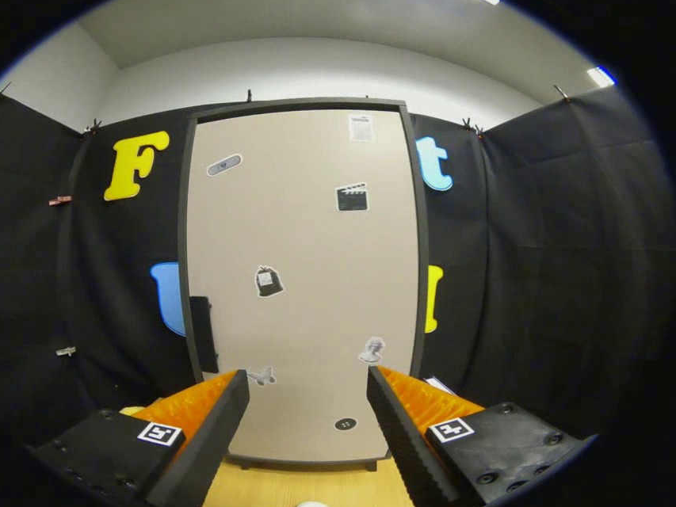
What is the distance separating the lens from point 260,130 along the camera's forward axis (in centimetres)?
35.9

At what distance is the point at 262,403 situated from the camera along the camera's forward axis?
1.178ft

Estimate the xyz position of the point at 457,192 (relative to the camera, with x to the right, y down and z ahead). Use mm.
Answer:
(500, -287, 970)

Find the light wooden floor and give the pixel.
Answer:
(270, 489)

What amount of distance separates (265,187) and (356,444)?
557 millimetres

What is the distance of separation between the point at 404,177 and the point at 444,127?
3.029 feet

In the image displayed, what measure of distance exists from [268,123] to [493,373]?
1.228m

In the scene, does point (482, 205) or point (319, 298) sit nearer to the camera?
point (319, 298)

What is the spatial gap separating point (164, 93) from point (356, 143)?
111.3 centimetres

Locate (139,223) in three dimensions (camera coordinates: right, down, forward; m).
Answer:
(-0.684, -0.131, 0.710)

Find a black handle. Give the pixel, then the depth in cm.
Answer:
(203, 334), 34.7 cm

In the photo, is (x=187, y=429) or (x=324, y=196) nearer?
(x=187, y=429)

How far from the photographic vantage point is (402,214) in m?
0.366

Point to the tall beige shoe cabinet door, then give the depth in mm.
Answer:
(302, 283), 360 mm

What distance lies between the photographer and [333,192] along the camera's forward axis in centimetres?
36.3

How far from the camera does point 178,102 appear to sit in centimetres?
78.3

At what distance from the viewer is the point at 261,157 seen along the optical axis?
0.359 metres

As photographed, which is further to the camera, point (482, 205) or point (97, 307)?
point (482, 205)

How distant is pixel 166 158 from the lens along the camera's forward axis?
73.4 cm

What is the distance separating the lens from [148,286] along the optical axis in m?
0.712
